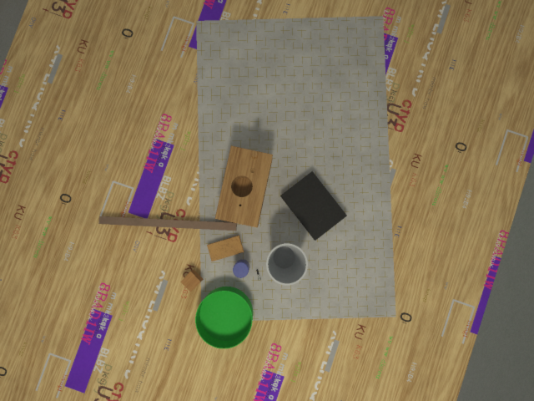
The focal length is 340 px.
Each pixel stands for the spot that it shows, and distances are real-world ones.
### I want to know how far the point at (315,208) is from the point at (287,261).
about 4.7 inches

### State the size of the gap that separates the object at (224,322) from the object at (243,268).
about 1.1 inches

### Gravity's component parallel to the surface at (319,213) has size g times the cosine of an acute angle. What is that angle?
about 90°

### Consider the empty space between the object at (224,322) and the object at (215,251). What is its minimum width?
about 2.1 inches

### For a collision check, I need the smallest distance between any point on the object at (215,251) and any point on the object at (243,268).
about 0.5 inches

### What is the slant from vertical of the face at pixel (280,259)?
about 90°

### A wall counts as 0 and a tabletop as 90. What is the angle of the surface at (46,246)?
about 90°

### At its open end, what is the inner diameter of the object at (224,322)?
about 4.1 inches

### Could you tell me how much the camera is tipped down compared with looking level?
about 87°

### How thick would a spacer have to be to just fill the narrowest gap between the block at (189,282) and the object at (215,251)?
about 1.5 inches

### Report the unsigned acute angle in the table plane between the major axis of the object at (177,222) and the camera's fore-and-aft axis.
about 87°

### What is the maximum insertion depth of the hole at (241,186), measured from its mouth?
about 1.3 inches

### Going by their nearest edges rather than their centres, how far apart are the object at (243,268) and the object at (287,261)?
about 1.6 inches

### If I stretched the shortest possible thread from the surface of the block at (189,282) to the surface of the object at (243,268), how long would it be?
about 2.6 inches

